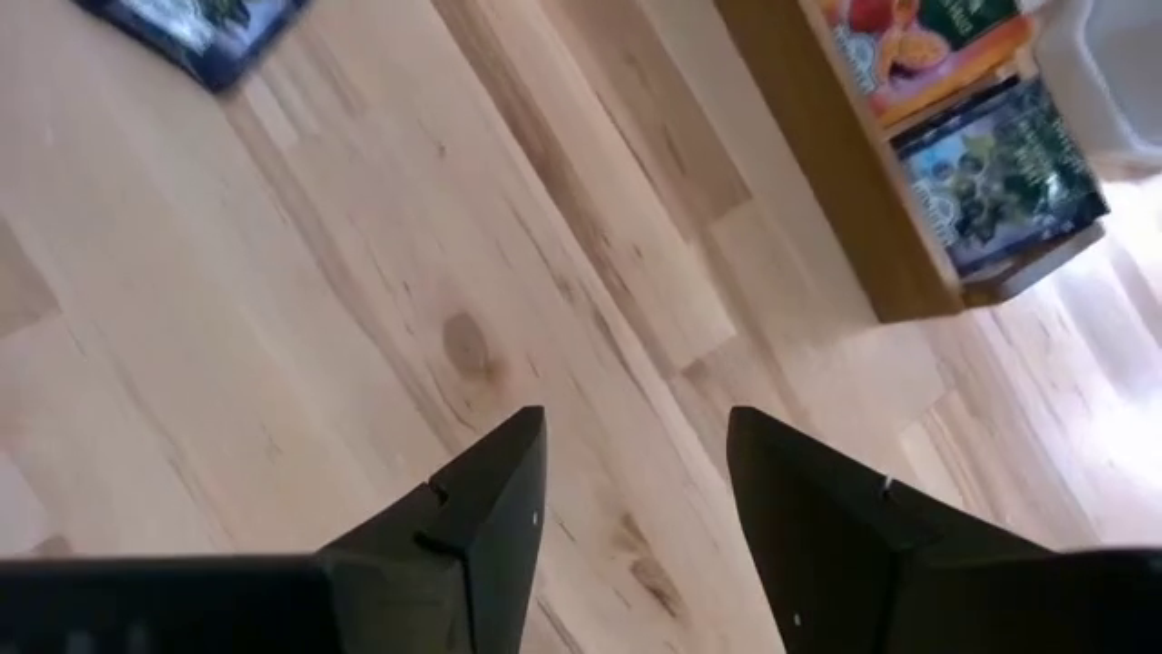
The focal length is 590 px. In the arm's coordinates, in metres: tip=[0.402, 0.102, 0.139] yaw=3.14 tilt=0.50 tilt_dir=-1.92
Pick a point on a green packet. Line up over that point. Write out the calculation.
Green packet: pixel (1006, 189)
Spot straight below the gripper: (553, 408)
Error right in the picture: about 0.189 m
Error up in the picture: about 0.093 m
Picture right, in the arm's axes = (cos(yaw), sin(yaw)) = (cos(3.14), sin(3.14)) = (-1.000, 0.002)
Picture up, in the arm's axes = (-sin(yaw), cos(yaw)) = (-0.002, -1.000)
Move = error right * picture right + error up * picture up = 0.189 * (-1.000, 0.002) + 0.093 * (-0.002, -1.000) = (-0.189, -0.093) m
Goal = tip + move = (0.402, 0.102) + (-0.189, -0.093) = (0.213, 0.009) m
Distance to move = sqrt((-0.189)^2 + (-0.093)^2) = 0.211 m
Lined up before the move (within 0.02 m)? 0.211 >= 0.02, so no
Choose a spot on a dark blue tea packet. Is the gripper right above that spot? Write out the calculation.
Dark blue tea packet: pixel (211, 35)
Spot straight below the gripper: (553, 408)
Error right in the picture: about -0.138 m
Error up in the picture: about 0.144 m
Picture right, in the arm's axes = (cos(yaw), sin(yaw)) = (cos(3.14), sin(3.14)) = (-1.000, 0.002)
Picture up, in the arm's axes = (-sin(yaw), cos(yaw)) = (-0.002, -1.000)
Move = error right * picture right + error up * picture up = -0.138 * (-1.000, 0.002) + 0.144 * (-0.002, -1.000) = (0.138, -0.144) m
Goal = tip + move = (0.402, 0.102) + (0.138, -0.144) = (0.540, -0.042) m
Distance to move = sqrt(0.138^2 + (-0.144)^2) = 0.199 m
Lined up (within 0.02 m)? 0.199 >= 0.02, so no
